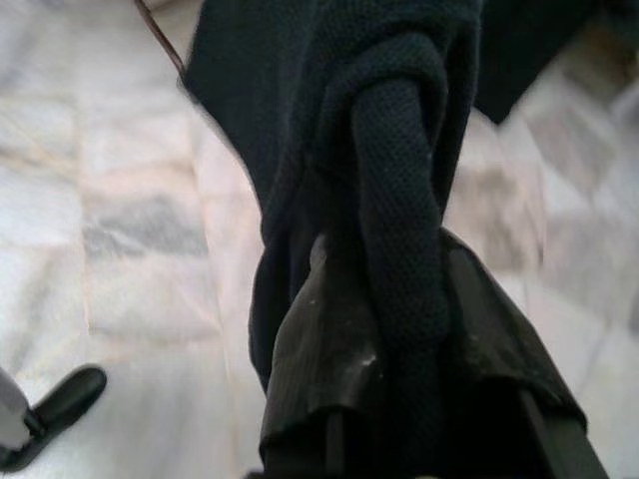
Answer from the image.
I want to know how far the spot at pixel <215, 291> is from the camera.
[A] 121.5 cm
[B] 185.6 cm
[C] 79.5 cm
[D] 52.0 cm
C
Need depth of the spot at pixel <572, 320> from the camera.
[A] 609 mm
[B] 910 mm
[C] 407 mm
B
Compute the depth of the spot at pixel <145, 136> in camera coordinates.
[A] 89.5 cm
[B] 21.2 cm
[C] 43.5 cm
A
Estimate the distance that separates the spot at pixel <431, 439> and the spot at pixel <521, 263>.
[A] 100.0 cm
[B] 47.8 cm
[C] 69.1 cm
A
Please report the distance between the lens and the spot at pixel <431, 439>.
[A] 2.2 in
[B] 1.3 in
A
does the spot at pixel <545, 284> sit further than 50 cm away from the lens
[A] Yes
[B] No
A
